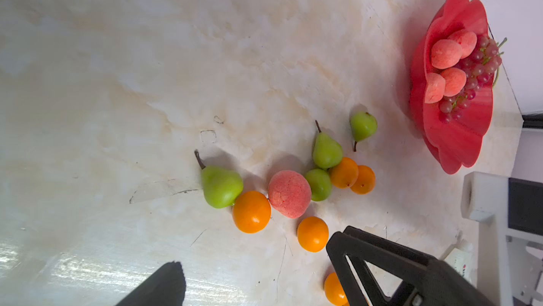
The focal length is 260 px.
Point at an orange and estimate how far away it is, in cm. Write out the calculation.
Location: (251, 208)
Opposite edges: (232, 215), (270, 208)
Span in the image = √((270 - 232)² + (215 - 208)²) = 39 px
Actual span ≈ 3.2 cm
Distance = focal length × actual span / span in the image = 260 × 3.2 / 39 = 21.3 cm
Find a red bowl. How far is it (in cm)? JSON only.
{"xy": [452, 139], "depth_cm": 44.0}
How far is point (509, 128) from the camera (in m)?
0.696
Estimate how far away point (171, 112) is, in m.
0.194
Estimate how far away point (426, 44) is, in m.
0.312
